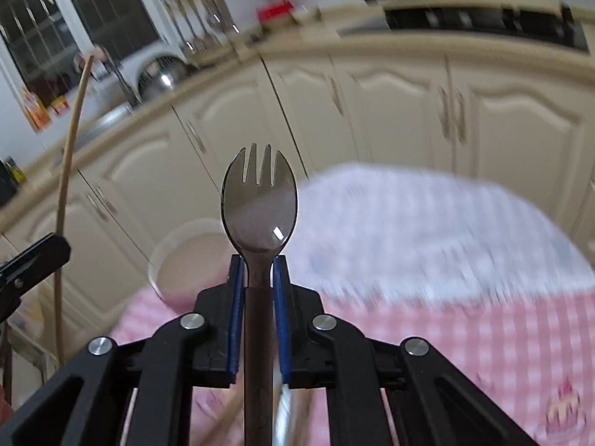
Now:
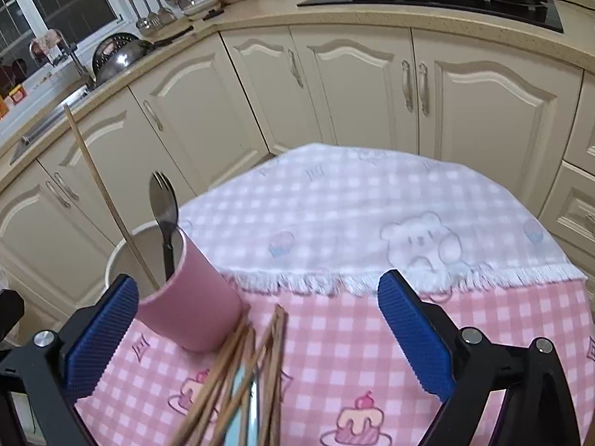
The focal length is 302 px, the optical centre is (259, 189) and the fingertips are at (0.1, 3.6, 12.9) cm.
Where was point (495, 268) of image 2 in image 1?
[525, 280]
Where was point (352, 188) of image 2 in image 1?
[390, 205]
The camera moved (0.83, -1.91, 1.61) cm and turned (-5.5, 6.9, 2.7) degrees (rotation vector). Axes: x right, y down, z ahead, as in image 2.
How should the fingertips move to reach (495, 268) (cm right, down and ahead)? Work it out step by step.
Match in image 1: (525, 280)
Lens distortion: too large to triangulate
Depth ≈ 20.4 cm
Right of the camera ≈ 21.6 cm
Down from the camera ≈ 7.2 cm
From the fingertips = (right, down, depth) − fingertips = (21.6, 7.2, 20.4) − (0.1, 3.6, 12.9) = (21.5, 3.6, 7.5) cm
Would closing now pinch that exact spot? no
